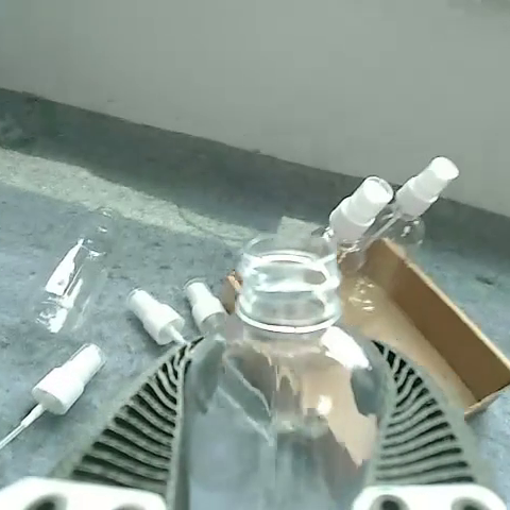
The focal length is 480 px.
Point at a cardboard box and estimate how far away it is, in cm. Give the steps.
Position in the image: (410, 316)
Opposite edges: (373, 288), (496, 395)
Apparent size = sqrt((496 - 373)^2 + (395 - 288)^2) = 163 px
Actual size: about 12.4 cm
Distance from the camera = focal length * actual size / apparent size = 480 * 12.4 / 163 = 36.5 cm
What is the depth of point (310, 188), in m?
0.50
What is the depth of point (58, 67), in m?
0.50
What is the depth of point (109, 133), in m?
0.49
